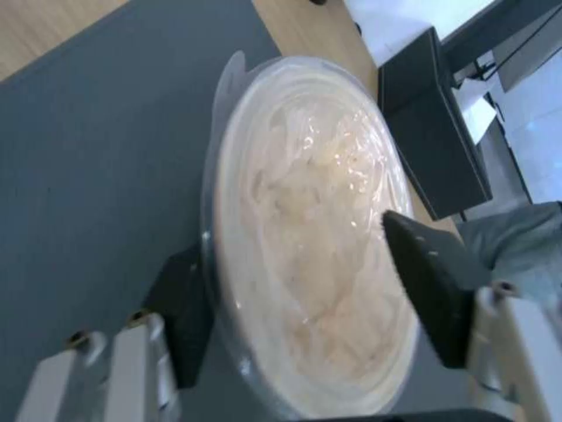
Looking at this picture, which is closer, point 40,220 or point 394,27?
point 40,220

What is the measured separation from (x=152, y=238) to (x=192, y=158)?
50mm

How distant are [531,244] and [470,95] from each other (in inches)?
32.61

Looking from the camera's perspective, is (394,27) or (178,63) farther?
(394,27)

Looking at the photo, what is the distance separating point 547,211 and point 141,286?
1.332m

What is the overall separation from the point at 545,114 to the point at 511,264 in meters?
1.717

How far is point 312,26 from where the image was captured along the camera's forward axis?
1.211ft

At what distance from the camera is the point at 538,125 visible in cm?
214.2

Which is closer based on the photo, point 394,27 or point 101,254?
point 101,254

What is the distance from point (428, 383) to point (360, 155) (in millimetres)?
282

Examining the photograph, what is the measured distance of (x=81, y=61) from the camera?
152 mm

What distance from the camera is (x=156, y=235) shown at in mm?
158

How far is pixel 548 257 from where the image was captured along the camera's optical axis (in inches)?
36.87

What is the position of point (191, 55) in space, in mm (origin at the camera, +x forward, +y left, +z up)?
(208, 65, 87)

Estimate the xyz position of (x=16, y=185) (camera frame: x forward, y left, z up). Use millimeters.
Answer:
(121, 111, 10)

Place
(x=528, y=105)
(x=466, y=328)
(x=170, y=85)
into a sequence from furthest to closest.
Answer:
1. (x=528, y=105)
2. (x=170, y=85)
3. (x=466, y=328)

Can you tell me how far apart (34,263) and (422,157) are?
1.510 feet

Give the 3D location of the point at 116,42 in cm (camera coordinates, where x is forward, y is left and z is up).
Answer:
(16.9, 9.7, 7.7)

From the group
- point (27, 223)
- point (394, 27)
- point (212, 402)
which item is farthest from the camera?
point (394, 27)

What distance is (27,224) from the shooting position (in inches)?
4.72

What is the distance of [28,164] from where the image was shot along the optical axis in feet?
0.411

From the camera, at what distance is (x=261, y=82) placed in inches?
5.99

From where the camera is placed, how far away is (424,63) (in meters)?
0.412
